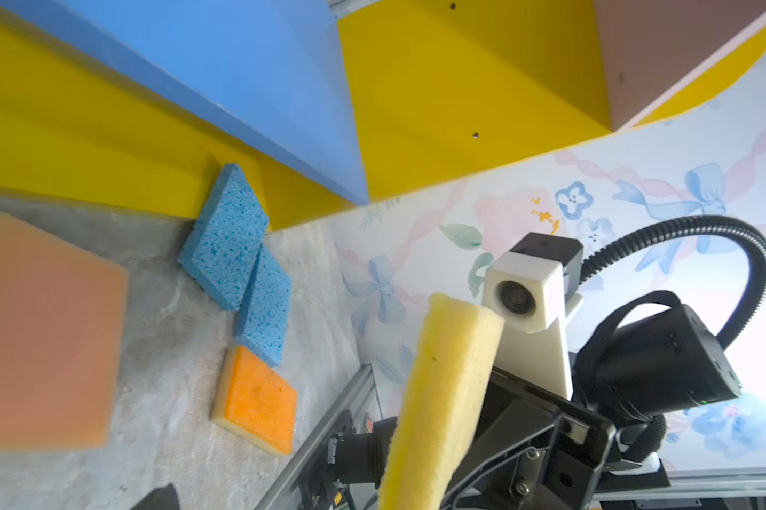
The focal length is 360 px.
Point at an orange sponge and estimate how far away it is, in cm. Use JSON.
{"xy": [257, 399], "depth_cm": 35.5}
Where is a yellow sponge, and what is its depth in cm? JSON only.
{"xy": [459, 339], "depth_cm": 12.4}
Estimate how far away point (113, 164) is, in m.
0.256
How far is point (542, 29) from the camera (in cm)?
35.5
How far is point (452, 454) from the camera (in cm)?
13.1
